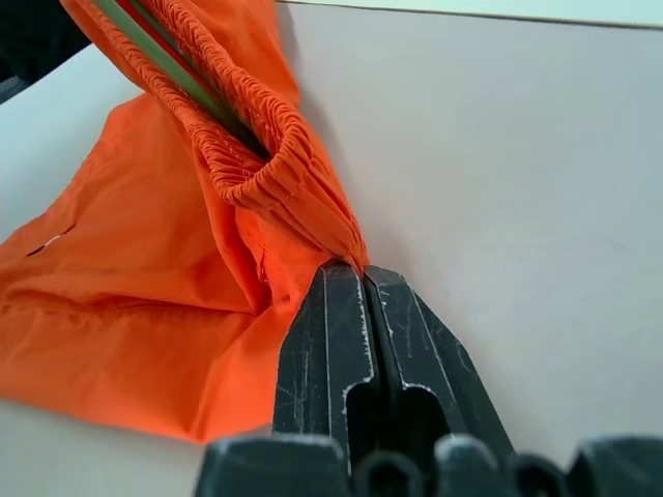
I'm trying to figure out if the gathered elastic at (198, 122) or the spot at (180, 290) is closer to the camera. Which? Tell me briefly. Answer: The gathered elastic at (198, 122), I think.
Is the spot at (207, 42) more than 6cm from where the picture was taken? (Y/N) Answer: Y
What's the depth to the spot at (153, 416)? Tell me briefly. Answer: Close to 14.4cm.
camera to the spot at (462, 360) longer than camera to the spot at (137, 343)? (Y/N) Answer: N
